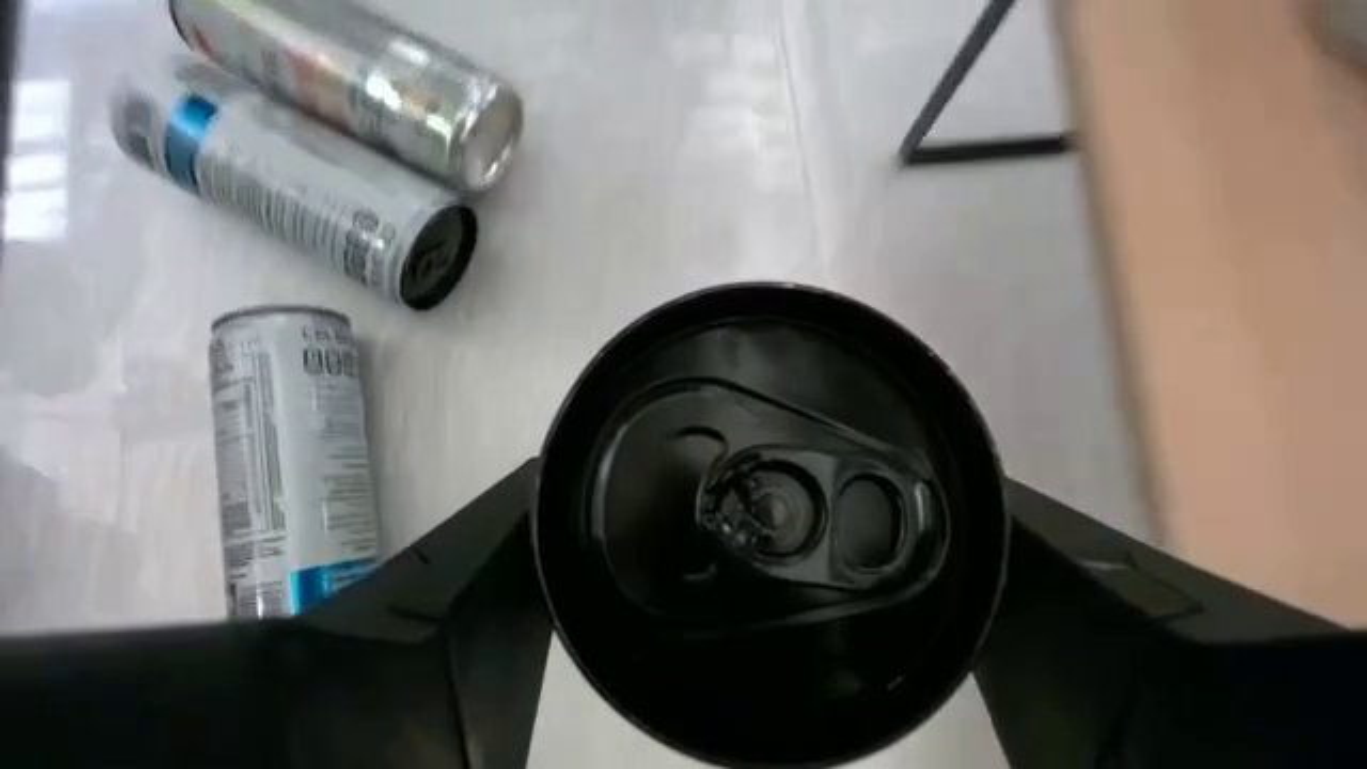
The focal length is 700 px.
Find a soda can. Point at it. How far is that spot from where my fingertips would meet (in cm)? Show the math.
Where the fingertips would meet: at (749, 500), depth ≈ 10.9 cm
Soda can: at (278, 169), depth ≈ 29.0 cm
Forward = object depth − fingertip depth = 29.0 − 10.9 = 18.1 cm
Right of the fingertips ≈ -18.0 cm
Down from the fingertips ≈ -10.8 cm
Total distance = √(forward² + right² + down²) = √(18.1² + (-18.0)² + (-10.8)²) = 27.7 cm
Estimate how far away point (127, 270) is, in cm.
34.3
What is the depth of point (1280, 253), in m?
0.189
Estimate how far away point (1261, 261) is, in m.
0.188
